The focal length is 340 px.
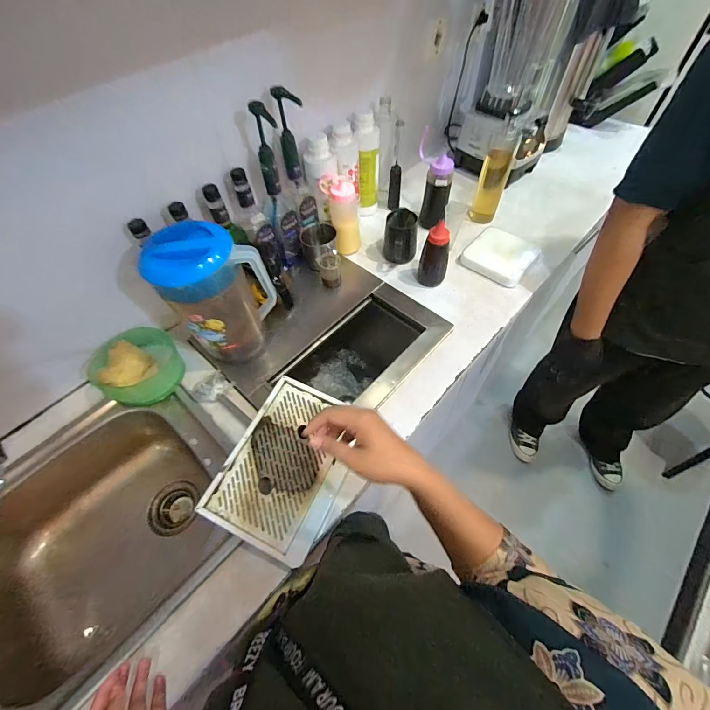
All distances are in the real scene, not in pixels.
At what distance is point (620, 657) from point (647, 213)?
73.3cm

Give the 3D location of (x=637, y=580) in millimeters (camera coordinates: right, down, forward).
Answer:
(1035, 827, 1252)

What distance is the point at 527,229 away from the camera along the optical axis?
99.3 centimetres

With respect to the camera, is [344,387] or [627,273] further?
[344,387]

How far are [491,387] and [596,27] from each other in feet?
3.937

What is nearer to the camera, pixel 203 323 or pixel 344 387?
pixel 203 323

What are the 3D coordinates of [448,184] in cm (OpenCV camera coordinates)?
(24.0, -43.8, 88.0)

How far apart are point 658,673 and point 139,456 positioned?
90.0cm

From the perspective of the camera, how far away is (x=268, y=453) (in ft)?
2.018

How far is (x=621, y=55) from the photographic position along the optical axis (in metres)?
1.093

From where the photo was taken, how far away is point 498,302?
2.681 ft

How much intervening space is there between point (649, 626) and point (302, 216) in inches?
69.75

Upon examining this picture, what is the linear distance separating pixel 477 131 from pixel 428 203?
0.343m

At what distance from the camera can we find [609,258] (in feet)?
2.318

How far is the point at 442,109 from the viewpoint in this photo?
1106 mm

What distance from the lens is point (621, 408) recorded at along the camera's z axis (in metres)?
1.285

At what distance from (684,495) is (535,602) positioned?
161.9cm

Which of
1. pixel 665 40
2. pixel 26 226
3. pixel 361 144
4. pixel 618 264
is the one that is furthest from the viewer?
pixel 665 40

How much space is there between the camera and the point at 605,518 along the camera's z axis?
136.2 centimetres

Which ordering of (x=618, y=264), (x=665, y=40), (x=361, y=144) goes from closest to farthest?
1. (x=618, y=264)
2. (x=361, y=144)
3. (x=665, y=40)

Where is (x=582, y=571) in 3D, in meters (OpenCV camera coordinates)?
(0.889, 0.846, 1.333)

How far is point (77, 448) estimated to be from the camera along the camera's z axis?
2.352ft

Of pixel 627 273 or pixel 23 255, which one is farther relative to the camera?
pixel 627 273
